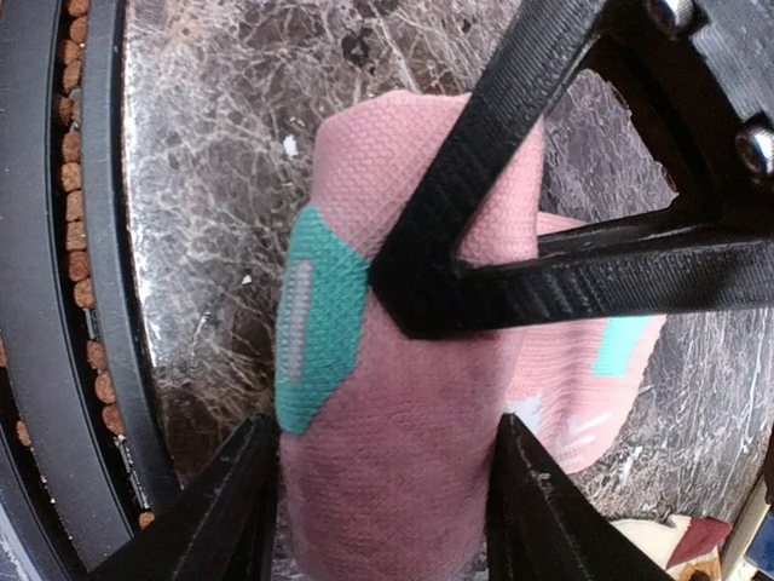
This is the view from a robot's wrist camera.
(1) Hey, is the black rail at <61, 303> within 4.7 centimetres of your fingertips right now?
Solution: no
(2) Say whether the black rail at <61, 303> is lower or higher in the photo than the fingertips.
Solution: higher
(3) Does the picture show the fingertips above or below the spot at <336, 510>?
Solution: above
